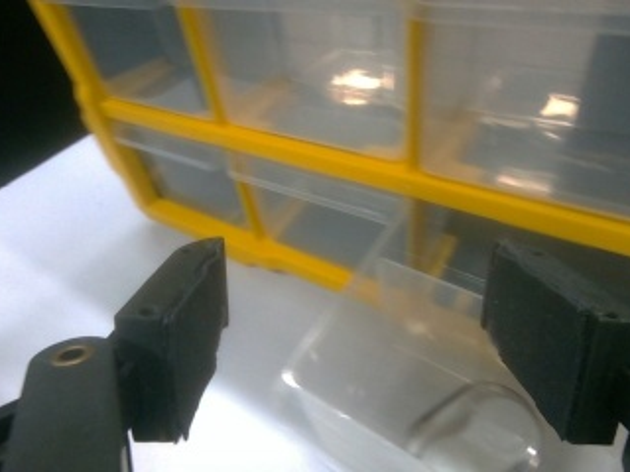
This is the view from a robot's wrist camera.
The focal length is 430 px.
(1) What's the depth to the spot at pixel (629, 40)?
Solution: 12 cm.
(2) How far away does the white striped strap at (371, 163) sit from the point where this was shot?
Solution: No white striped strap in view, so I can't say.
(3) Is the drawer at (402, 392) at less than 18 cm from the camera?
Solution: No.
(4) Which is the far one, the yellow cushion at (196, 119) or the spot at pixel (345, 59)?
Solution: I can't find the yellow cushion in this picture.
